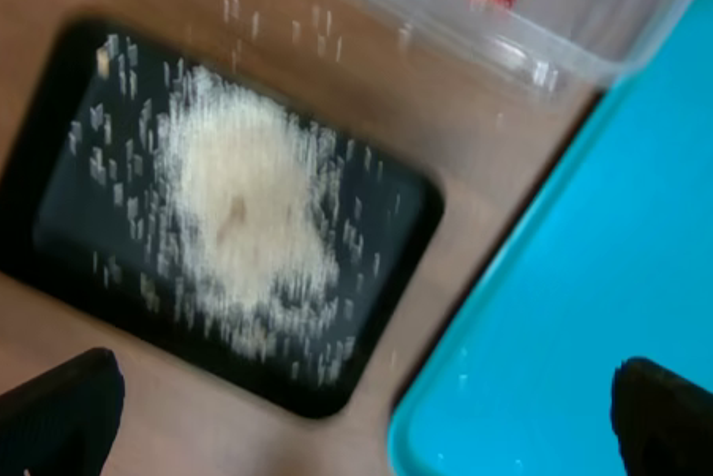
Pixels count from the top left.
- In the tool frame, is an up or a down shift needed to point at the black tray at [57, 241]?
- Go down.
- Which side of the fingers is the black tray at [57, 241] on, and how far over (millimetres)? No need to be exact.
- 229 mm left, roughly.
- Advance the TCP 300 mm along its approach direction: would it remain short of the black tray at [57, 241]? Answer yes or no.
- no
